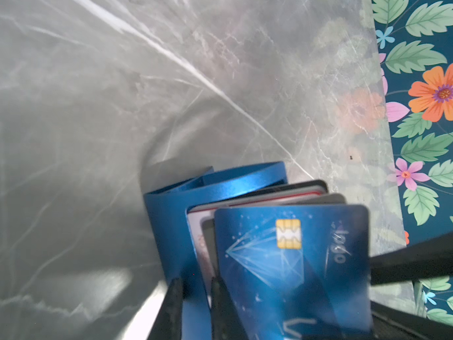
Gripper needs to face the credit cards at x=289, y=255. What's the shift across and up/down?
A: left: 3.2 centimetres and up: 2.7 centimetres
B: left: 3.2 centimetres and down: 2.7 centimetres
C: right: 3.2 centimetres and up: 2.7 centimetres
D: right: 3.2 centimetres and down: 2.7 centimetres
C
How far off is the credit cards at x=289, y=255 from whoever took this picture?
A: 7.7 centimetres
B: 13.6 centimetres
A
